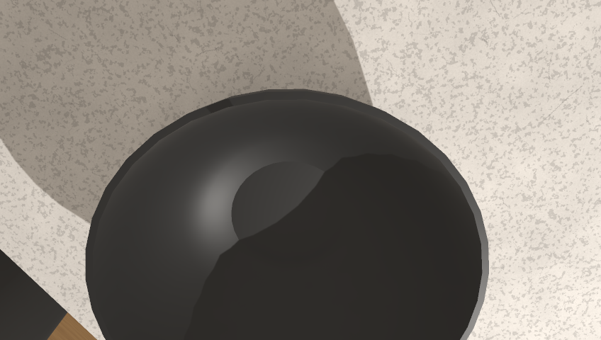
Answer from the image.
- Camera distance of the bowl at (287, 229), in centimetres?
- Approximately 25.2 centimetres.
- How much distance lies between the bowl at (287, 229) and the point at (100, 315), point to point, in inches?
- Around 4.3 inches, point to point.
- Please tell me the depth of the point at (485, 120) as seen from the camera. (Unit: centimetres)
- Its depth is about 23.6 centimetres.
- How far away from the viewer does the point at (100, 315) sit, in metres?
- 0.182 metres from the camera.
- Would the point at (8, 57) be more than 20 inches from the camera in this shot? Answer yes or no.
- no
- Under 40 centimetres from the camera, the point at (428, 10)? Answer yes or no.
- yes
